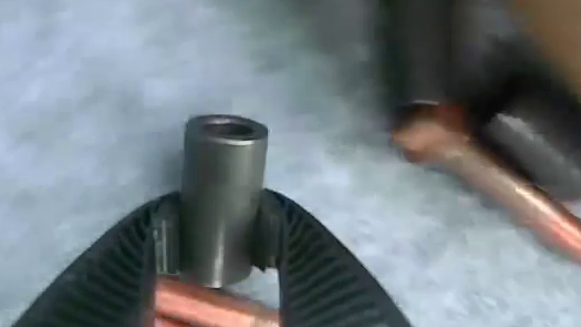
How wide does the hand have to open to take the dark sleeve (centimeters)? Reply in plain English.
I'd say 2 cm.

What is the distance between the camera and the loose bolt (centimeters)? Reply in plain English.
Depth: 13 cm.

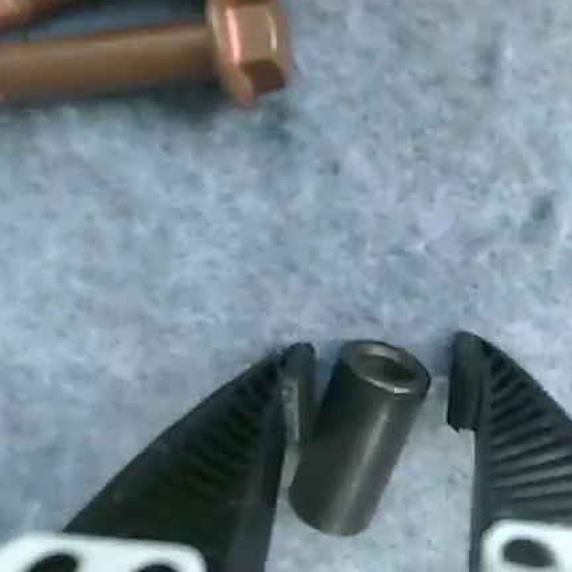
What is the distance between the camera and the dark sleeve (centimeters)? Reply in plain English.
Depth: 11 cm.

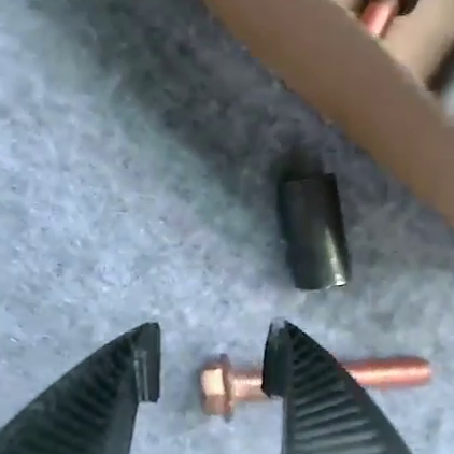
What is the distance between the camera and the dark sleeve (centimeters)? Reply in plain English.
Depth: 15 cm.

